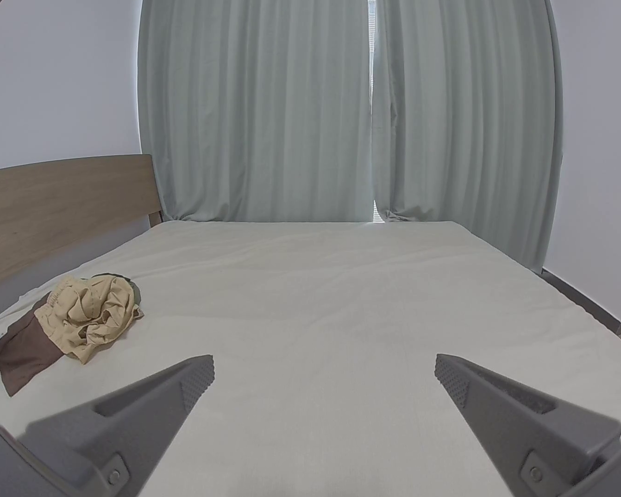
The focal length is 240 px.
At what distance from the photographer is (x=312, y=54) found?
44.21 inches

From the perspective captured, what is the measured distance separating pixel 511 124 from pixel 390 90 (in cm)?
80.7

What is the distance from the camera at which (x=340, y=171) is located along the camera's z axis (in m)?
1.372

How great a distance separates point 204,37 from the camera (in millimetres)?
1101

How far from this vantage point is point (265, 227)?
1.364 meters

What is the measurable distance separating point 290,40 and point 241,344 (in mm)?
1494

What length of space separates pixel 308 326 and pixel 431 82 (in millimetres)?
1408

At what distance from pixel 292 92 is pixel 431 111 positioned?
80.4cm

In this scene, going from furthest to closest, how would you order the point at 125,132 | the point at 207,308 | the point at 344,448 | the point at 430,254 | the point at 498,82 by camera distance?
the point at 125,132 > the point at 498,82 > the point at 430,254 > the point at 207,308 > the point at 344,448

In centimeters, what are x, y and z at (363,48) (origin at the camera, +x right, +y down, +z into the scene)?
(28.6, -112.1, 107.8)

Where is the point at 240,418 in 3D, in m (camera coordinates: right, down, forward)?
(-0.114, 0.271, 0.330)

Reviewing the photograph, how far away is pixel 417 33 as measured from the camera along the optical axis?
971 mm

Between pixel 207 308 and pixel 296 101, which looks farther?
pixel 296 101

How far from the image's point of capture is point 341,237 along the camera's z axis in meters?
1.158

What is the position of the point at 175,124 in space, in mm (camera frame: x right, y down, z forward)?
(-876, -781, 1314)

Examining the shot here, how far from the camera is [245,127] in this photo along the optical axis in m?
1.331

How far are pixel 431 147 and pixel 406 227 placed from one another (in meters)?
0.499

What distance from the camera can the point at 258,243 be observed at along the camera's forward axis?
110.2 centimetres

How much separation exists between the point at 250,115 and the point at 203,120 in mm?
303

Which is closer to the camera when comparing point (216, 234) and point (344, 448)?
point (344, 448)

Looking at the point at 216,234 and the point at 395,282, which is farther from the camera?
the point at 216,234

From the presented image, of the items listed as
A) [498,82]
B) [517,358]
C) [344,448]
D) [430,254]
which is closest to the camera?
[344,448]

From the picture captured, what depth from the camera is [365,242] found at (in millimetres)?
1078
